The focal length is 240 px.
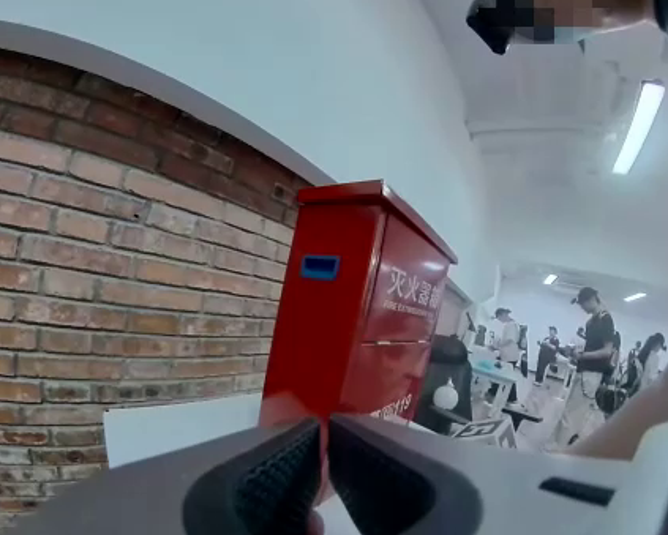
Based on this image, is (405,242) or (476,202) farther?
(476,202)

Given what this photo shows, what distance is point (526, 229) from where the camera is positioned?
3013 millimetres

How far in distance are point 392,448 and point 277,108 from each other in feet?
2.086

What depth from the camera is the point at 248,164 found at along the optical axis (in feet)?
2.005

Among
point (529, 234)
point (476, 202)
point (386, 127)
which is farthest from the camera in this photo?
point (529, 234)

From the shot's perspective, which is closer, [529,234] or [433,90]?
[433,90]

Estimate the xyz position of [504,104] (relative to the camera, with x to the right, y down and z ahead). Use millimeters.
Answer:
(1578, -1557, 1794)

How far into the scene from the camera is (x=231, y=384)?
0.612m

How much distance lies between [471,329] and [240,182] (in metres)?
3.390

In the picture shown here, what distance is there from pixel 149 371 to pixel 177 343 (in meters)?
0.098

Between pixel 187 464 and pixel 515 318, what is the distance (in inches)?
211.67

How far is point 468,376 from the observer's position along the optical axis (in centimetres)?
134.3

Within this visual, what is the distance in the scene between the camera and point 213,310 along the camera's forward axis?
570 millimetres

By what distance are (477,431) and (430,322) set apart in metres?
0.306

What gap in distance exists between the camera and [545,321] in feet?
12.175

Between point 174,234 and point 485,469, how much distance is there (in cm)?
61.4

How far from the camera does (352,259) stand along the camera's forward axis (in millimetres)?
337

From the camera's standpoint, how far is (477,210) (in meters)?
2.419

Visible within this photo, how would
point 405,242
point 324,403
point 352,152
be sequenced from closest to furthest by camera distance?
point 324,403 < point 405,242 < point 352,152

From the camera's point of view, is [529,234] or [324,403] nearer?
[324,403]

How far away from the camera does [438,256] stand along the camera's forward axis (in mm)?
489

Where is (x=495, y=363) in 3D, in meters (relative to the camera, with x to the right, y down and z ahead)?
(1.797, 1.015, 2.236)

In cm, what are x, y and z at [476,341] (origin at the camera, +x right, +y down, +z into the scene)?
(250.9, 124.3, 373.3)
